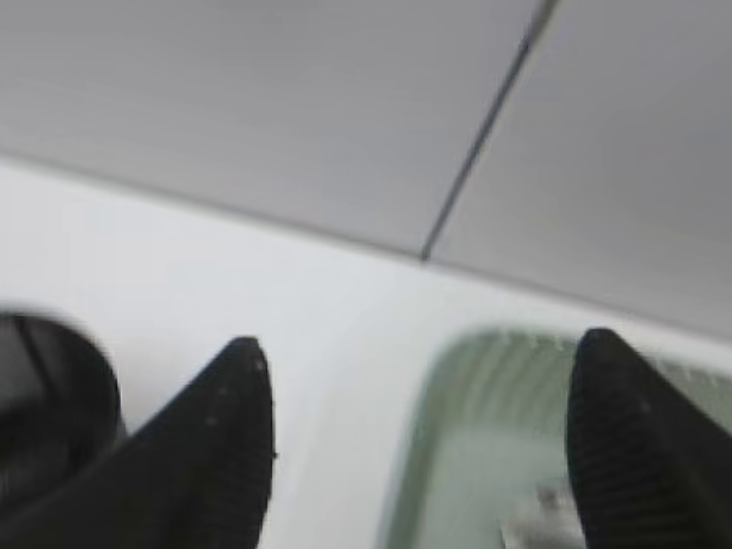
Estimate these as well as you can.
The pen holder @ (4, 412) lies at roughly 32 cm from the camera.
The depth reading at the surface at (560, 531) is 34 cm.
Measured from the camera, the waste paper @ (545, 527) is 34 cm away.
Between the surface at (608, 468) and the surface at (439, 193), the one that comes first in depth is the surface at (608, 468).
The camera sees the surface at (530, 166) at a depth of 37 cm.
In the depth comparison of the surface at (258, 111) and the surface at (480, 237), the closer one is the surface at (258, 111).
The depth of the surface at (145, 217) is 39 cm.
